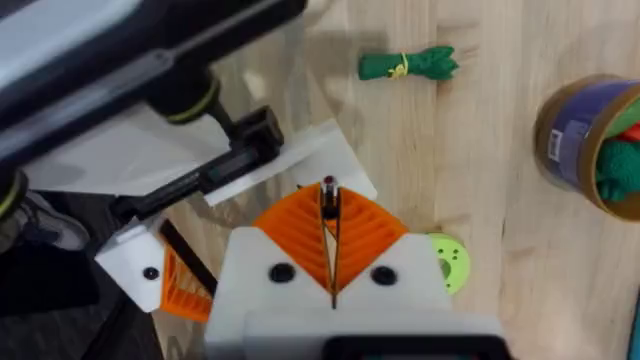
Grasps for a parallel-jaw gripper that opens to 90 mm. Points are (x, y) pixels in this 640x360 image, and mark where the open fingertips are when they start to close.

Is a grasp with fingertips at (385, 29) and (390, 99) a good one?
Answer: Yes

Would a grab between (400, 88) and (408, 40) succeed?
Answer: Yes

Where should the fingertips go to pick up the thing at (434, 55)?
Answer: [[402, 86], [405, 42]]

